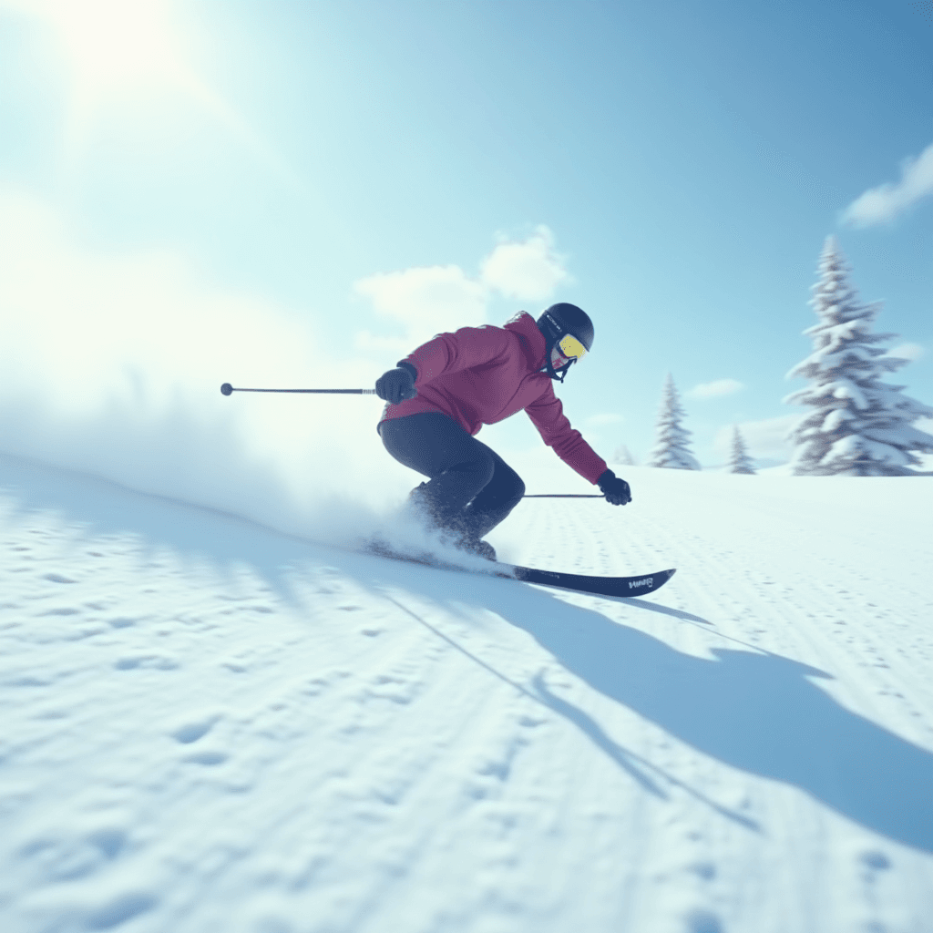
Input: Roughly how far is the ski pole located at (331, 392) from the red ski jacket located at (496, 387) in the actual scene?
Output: 0.88 m
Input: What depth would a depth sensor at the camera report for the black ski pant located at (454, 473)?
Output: 2.65 m
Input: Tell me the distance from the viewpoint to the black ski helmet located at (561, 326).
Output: 2.81 m
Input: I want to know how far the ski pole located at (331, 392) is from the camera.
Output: 3.14 m
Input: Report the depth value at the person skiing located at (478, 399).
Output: 2.81 m
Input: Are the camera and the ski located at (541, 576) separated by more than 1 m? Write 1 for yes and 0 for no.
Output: 1
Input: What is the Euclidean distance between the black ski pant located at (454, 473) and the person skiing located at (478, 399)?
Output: 0.38 m
